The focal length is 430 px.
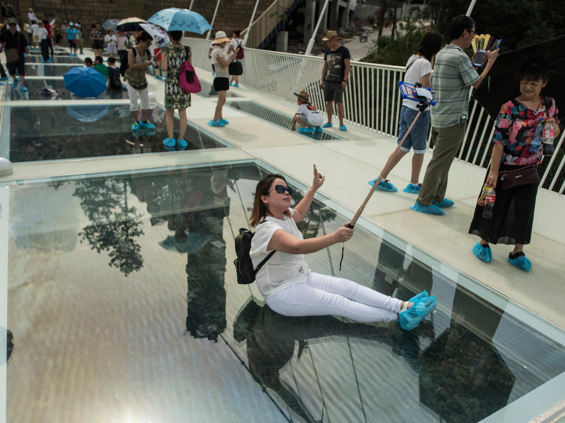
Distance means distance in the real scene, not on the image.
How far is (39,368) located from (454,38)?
4346mm

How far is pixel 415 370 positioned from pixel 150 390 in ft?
4.80

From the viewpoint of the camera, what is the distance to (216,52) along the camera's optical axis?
7.28 meters

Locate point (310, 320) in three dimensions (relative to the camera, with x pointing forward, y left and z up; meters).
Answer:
(2.83, -0.18, -0.72)

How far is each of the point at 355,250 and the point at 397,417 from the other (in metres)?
1.79

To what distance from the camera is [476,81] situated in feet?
13.7

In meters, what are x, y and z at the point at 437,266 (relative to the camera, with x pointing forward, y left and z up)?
(3.61, -1.30, -0.46)

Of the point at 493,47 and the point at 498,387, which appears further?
the point at 493,47

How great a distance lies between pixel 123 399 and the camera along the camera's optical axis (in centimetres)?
214

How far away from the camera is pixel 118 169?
5309mm

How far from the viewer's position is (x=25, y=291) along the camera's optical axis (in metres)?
2.92

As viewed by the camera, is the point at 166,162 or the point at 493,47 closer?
the point at 493,47

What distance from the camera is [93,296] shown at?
2.92 meters

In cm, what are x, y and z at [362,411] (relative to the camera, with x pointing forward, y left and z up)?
(218, -40, -101)

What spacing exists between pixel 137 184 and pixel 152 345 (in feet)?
9.09

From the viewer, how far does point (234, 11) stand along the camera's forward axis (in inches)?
1304

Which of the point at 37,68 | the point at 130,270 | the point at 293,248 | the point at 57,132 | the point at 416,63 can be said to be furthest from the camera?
the point at 37,68

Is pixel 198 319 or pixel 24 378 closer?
pixel 24 378

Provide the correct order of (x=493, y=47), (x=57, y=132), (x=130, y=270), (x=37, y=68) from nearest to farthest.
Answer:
(x=130, y=270), (x=493, y=47), (x=57, y=132), (x=37, y=68)

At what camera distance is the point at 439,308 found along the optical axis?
10.0 feet

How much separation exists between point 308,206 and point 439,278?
1250 millimetres

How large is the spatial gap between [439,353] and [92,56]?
23.0 meters

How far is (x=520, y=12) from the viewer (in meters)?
18.3
